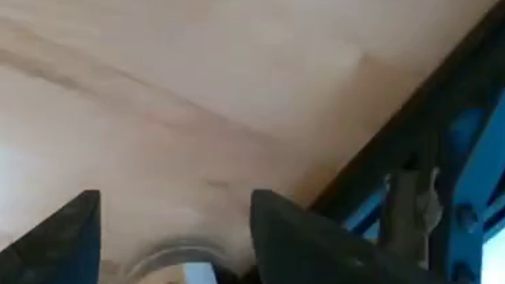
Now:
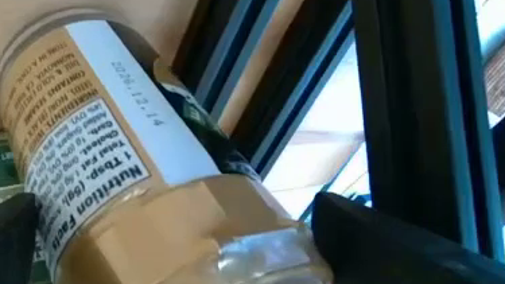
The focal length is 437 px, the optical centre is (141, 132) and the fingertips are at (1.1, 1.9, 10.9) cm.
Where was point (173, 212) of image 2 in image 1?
out of view
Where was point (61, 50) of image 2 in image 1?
out of view
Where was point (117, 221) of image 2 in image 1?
out of view
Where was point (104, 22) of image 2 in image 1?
[210, 264]
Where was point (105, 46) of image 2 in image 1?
out of view
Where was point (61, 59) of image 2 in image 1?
out of view
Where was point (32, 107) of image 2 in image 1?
out of view
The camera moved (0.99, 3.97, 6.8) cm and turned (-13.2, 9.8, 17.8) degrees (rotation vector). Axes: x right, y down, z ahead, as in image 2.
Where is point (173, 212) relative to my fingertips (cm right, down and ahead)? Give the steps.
Same point in image 1: out of view, so can't triangulate
Depth by eye ≈ 8.8 cm
Right of the camera = (x − centre x) × depth ÷ focal length = (173 − 141) × 8.8 ÷ 437 = 0.6 cm
Down from the camera = (y − centre y) × depth ÷ focal length = (212 − 132) × 8.8 ÷ 437 = 1.6 cm
From the fingertips = (right, down, depth) − fingertips = (0.6, 1.6, 8.8) − (1.1, 1.9, 10.9) = (-0.5, -0.3, -2.1) cm
Would closing now pinch that exact spot? yes
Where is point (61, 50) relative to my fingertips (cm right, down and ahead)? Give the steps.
Same point in image 1: out of view, so can't triangulate
Depth by eye ≈ 12.6 cm
Right of the camera = (x − centre x) × depth ÷ focal length = (61 − 141) × 12.6 ÷ 437 = -2.3 cm
Down from the camera = (y − centre y) × depth ÷ focal length = (50 − 132) × 12.6 ÷ 437 = -2.4 cm
From the fingertips = (right, down, depth) − fingertips = (-2.3, -2.4, 12.6) − (1.1, 1.9, 10.9) = (-3.4, -4.3, 1.7) cm
Would closing now pinch that exact spot? no
